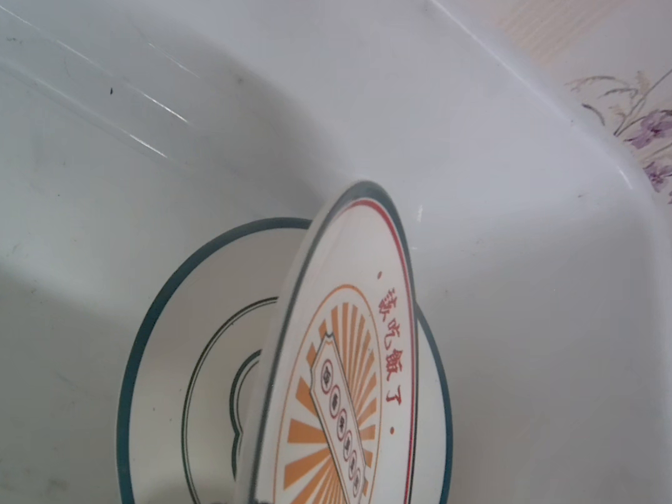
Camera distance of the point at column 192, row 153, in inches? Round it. 11 in.
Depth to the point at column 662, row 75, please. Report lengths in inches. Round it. 11 in.
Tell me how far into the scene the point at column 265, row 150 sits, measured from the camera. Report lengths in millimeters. 277 mm.
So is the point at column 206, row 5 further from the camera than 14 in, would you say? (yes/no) No.
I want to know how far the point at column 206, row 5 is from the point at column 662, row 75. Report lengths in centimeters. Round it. 25 cm.
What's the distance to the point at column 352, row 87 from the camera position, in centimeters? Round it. 24 cm.
